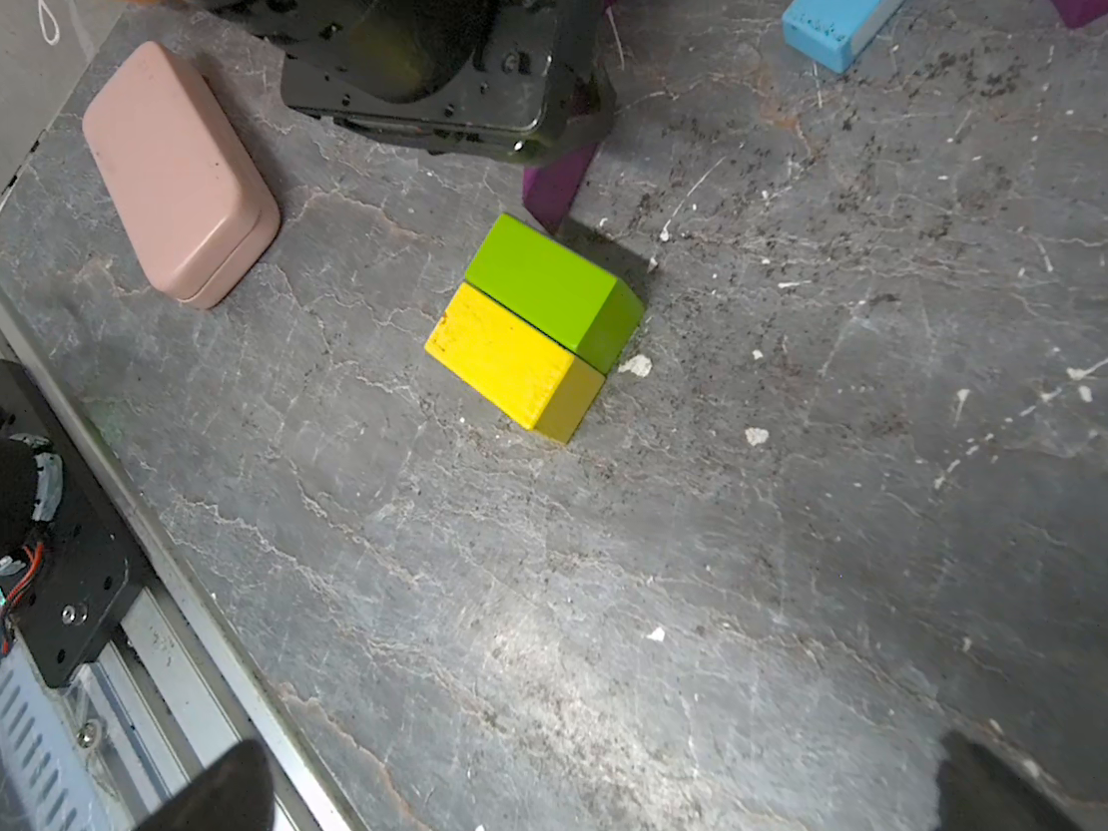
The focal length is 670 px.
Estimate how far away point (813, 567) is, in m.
0.216
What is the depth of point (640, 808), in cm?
21.8
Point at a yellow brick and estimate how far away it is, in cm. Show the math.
Pixel: (483, 343)
Edges: (441, 318), (583, 414)
Size in the image = sqrt((583 - 441)^2 + (414 - 318)^2) = 171 px
True size: about 6.4 cm
Depth = focal length * true size / size in the image = 670 * 6.4 / 171 = 25.1 cm
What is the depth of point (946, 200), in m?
0.228
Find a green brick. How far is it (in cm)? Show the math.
Pixel: (576, 301)
Edges: (482, 245), (629, 337)
Size in the image = sqrt((629 - 482)^2 + (337 - 245)^2) = 173 px
True size: about 6.6 cm
Depth = focal length * true size / size in the image = 670 * 6.6 / 173 = 25.6 cm
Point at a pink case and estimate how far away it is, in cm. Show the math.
Pixel: (190, 194)
Edges: (118, 210), (237, 140)
Size in the image = sqrt((237 - 118)^2 + (210 - 140)^2) = 138 px
True size: about 7.5 cm
Depth = focal length * true size / size in the image = 670 * 7.5 / 138 = 36.4 cm
